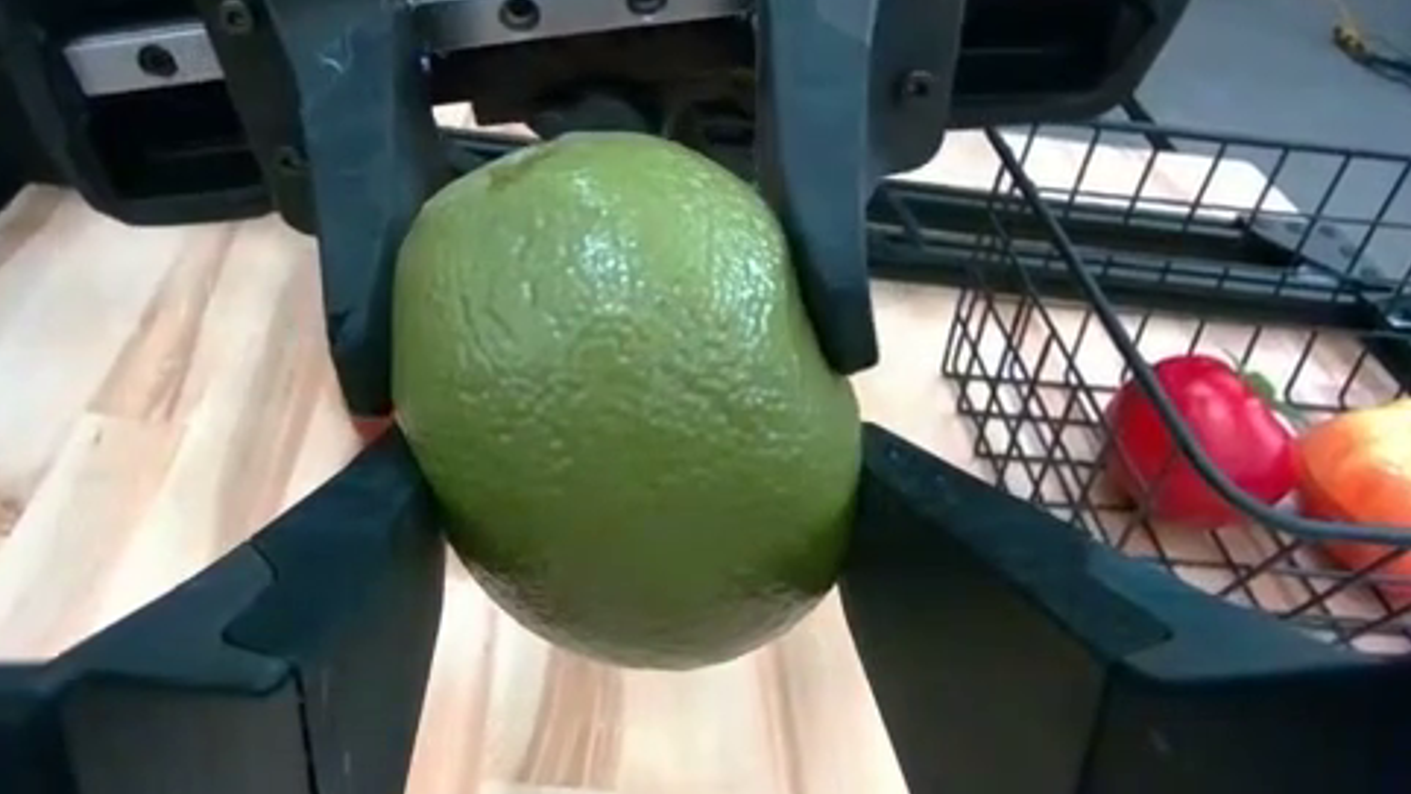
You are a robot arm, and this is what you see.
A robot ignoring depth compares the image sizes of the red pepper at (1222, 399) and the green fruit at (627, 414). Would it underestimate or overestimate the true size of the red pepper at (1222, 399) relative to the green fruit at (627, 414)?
underestimate
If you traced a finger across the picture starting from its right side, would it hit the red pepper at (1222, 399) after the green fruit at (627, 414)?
no
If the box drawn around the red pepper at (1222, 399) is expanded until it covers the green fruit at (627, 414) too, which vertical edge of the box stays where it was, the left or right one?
right
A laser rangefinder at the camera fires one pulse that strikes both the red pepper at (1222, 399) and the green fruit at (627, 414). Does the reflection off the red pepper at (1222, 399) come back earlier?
no
